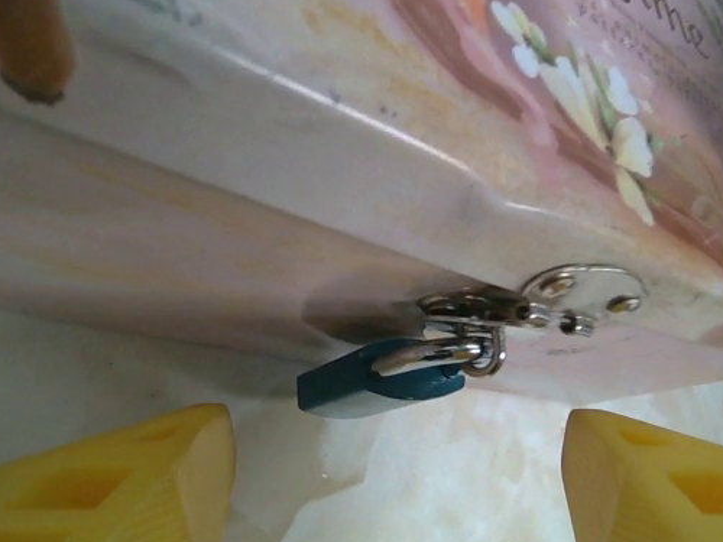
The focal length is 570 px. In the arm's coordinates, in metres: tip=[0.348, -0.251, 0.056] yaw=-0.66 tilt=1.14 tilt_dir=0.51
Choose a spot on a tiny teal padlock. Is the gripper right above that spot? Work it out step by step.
Tiny teal padlock: at (376, 380)
Where the gripper would land: (275, 463)
Gap right in the picture ≈ -0.003 m
Gap up in the picture ≈ 0.009 m
Picture right, in the arm's axes = (cos(yaw), sin(yaw)) = (cos(-0.66), sin(-0.66)) = (0.790, -0.613)
Picture up, in the arm's axes = (-sin(yaw), cos(yaw)) = (0.613, 0.790)
Move = gap right × picture right + gap up × picture up = -0.003 × (0.790, -0.613) + 0.009 × (0.613, 0.790) = (0.003, 0.009) m
Goal = tip + move = (0.348, -0.251) + (0.003, 0.009) = (0.351, -0.242) m
Length of the move = √(0.003² + 0.009²) = 0.009 m
Lined up (within 0.02 m)? 0.009 < 0.02, so yes
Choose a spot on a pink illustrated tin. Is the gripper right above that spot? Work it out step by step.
Pink illustrated tin: at (376, 94)
Where the gripper would land: (275, 463)
Gap right in the picture ≈ -0.040 m (measured in the arm's xy plane; from this camera angle, the point appears right of the landing spot)
Gap up in the picture ≈ 0.019 m
Picture right, in the arm's axes = (cos(yaw), sin(yaw)) = (cos(-0.66), sin(-0.66)) = (0.790, -0.613)
Picture up, in the arm's axes = (-sin(yaw), cos(yaw)) = (0.613, 0.790)
Move = gap right × picture right + gap up × picture up = -0.040 × (0.790, -0.613) + 0.019 × (0.613, 0.790) = (-0.020, 0.040) m
Goal = tip + move = (0.348, -0.251) + (-0.020, 0.040) = (0.328, -0.211) m
Length of the move = √((-0.020)² + 0.040²) = 0.045 m
Lined up (within 0.02 m)? 0.045 ≥ 0.02, so no
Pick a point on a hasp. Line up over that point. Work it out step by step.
Hasp: at (584, 289)
Where the gripper would land: (275, 463)
Gap right in the picture ≈ 0.004 m
Gap up in the picture ≈ 0.014 m
Picture right, in the arm's axes = (cos(yaw), sin(yaw)) = (cos(-0.66), sin(-0.66)) = (0.790, -0.613)
Picture up, in the arm's axes = (-sin(yaw), cos(yaw)) = (0.613, 0.790)
Move = gap right × picture right + gap up × picture up = 0.004 × (0.790, -0.613) + 0.014 × (0.613, 0.790) = (0.012, 0.009) m
Goal = tip + move = (0.348, -0.251) + (0.012, 0.009) = (0.360, -0.242) m
Length of the move = √(0.012² + 0.009²) = 0.015 m
Lined up to begin with (within 0.02 m)? 0.015 < 0.02, so yes
